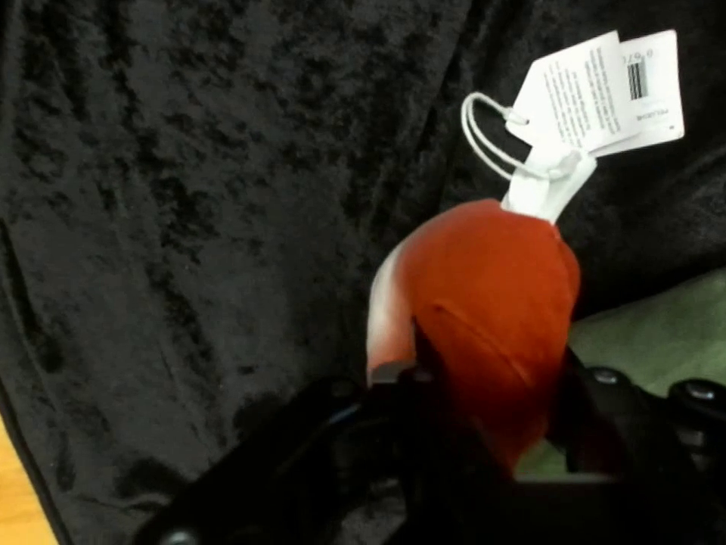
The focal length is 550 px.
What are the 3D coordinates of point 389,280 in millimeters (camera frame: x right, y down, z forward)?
(7, 2, 150)

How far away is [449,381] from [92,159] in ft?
0.485

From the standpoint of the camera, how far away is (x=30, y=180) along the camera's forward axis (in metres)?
0.202

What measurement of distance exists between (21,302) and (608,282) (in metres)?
0.218

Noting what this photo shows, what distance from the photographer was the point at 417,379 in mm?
125

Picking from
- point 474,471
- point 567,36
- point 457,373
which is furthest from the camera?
point 567,36

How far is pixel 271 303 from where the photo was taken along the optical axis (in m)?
0.207

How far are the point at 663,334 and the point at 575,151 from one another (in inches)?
2.60

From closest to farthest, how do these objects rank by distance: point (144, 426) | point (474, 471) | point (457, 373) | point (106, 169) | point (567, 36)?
point (474, 471) < point (457, 373) < point (567, 36) < point (106, 169) < point (144, 426)

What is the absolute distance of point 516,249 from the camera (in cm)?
14.0

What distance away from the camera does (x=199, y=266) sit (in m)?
0.205

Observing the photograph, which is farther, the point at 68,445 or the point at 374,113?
the point at 68,445

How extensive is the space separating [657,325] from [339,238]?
0.110m

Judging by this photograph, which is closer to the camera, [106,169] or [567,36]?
[567,36]

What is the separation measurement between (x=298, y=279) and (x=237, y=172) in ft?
0.141

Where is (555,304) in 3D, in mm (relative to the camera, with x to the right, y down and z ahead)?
(48, 8, 136)

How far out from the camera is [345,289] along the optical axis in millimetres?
202

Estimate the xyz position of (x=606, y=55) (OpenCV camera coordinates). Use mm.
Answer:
(75, -67, 169)

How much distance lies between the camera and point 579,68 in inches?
6.71

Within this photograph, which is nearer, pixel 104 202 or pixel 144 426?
pixel 104 202

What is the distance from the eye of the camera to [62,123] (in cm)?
19.4

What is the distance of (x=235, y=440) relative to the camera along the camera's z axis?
0.226 m

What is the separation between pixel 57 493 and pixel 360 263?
0.172 metres
